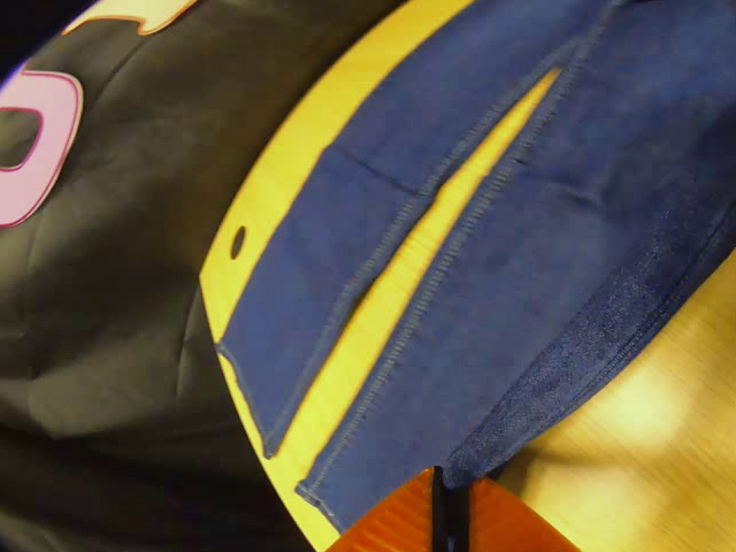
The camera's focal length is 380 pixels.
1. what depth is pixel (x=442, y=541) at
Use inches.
2.9 inches.
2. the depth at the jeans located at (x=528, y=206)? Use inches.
7.1 inches.
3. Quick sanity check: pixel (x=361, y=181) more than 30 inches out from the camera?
No.
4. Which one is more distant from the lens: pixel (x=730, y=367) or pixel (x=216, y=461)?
Pixel (x=216, y=461).
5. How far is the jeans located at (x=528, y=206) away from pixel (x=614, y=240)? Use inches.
2.1 inches.
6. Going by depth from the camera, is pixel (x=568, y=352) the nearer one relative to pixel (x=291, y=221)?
Yes.
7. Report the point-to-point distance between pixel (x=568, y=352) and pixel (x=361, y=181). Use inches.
9.3 inches.
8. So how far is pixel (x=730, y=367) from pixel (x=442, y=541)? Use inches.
5.2 inches.
